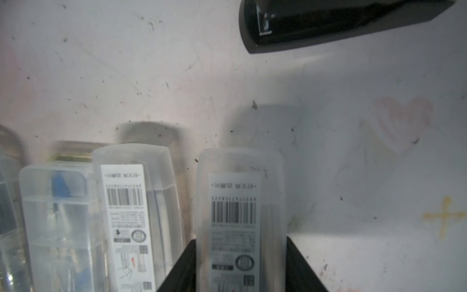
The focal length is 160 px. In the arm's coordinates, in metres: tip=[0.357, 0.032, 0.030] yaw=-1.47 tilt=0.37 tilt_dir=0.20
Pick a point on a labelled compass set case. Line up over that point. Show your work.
Labelled compass set case: at (237, 202)
Where the gripper would land: (235, 243)
Gap right in the image ≈ 0.001 m
Gap up in the image ≈ 0.033 m
Image right, in the arm's axes = (cos(yaw), sin(yaw)) = (cos(-1.47), sin(-1.47)) = (0.101, -0.995)
Image up, in the arm's axes = (-sin(yaw), cos(yaw)) = (0.995, 0.101)
Move = gap right × image right + gap up × image up = 0.001 × (0.101, -0.995) + 0.033 × (0.995, 0.101) = (0.033, 0.002) m
New position = tip + move = (0.357, 0.032) + (0.033, 0.002) = (0.390, 0.034) m
Distance to move = √(0.033² + 0.002²) = 0.033 m
Lined up already (within 0.02 m)? 0.033 ≥ 0.02, so no
